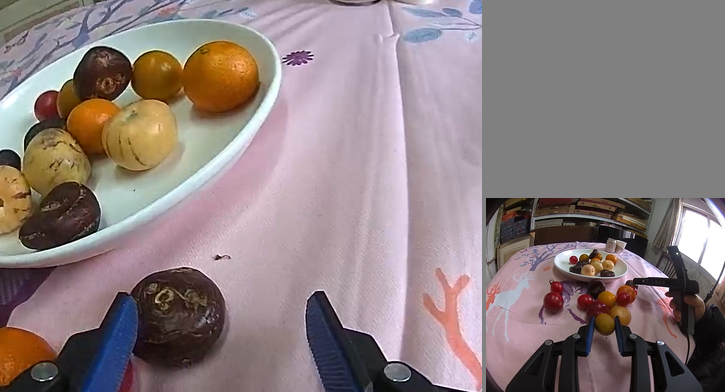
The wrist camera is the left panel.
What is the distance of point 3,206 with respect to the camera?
0.183 meters

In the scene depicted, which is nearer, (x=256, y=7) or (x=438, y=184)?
(x=438, y=184)

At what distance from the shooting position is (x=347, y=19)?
324mm

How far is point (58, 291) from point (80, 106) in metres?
0.117

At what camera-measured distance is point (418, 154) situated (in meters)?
0.181

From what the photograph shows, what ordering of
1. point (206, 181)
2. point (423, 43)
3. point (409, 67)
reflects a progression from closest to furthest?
point (206, 181) < point (409, 67) < point (423, 43)

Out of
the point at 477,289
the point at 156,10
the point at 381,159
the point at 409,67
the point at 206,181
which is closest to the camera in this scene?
the point at 477,289

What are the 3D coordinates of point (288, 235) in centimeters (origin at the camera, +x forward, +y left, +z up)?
(16.8, -2.2, -1.8)

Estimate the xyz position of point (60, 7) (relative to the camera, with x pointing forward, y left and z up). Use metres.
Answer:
(1.087, 0.634, 0.675)

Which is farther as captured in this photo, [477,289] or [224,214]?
[224,214]

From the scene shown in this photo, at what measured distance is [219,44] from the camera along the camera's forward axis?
0.217 meters

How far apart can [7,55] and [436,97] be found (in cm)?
64.9

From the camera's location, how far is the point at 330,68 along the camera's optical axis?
26.3 centimetres

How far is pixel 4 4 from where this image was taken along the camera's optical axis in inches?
43.23

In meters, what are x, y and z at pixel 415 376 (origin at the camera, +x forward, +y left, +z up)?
(0.070, -0.040, -0.040)

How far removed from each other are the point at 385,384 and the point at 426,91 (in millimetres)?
205

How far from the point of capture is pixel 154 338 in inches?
4.96

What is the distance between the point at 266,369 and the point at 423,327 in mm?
61

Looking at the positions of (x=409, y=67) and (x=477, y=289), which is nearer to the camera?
(x=477, y=289)

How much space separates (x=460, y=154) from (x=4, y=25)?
1.557m

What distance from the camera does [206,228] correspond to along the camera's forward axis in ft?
0.598

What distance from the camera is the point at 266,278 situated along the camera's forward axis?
15.5cm

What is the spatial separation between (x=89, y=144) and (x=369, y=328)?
18.4cm
